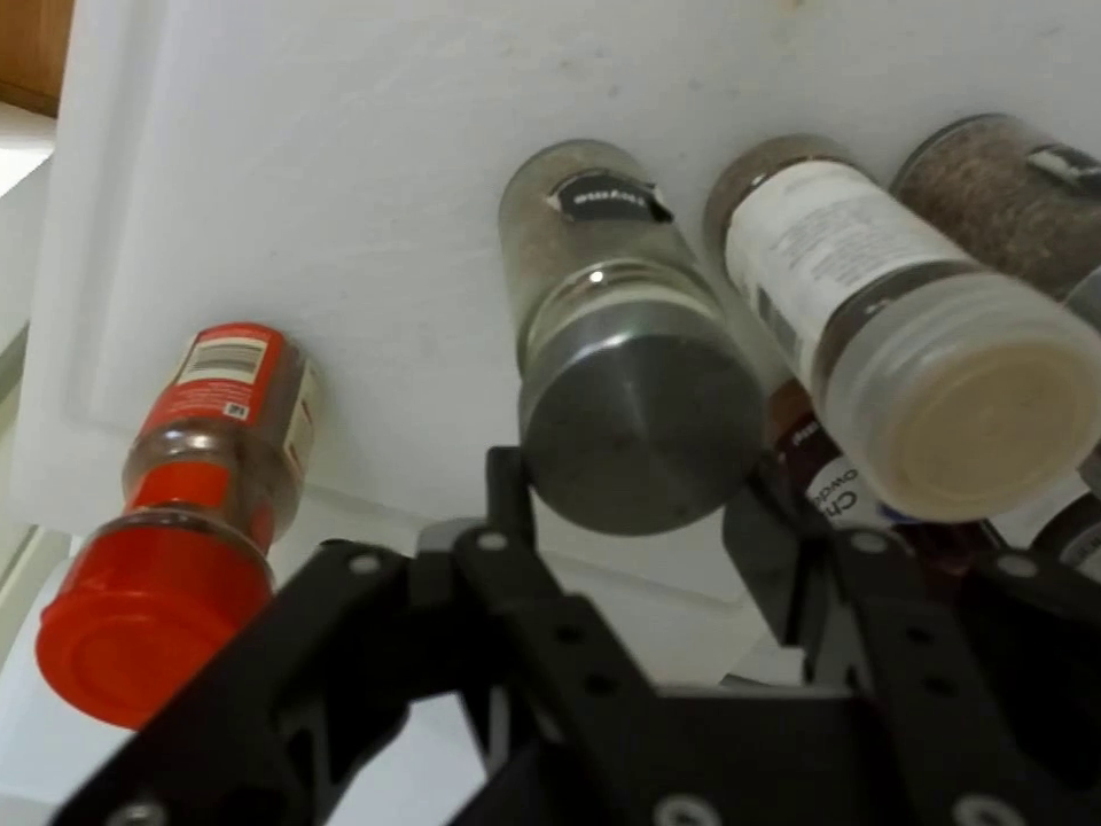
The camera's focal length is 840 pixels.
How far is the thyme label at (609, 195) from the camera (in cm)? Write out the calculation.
Real size ~ 2.5 cm
Endpoints: (549, 194), (658, 196)
Size in the image = sqrt((658 - 549)**2 + (196 - 194)**2) = 109 px
Depth = focal length * real size / size in the image = 840 * 2.5 / 109 = 19.3 cm
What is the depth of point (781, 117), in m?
0.221
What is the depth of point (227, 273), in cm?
24.2
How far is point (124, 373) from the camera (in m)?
0.261
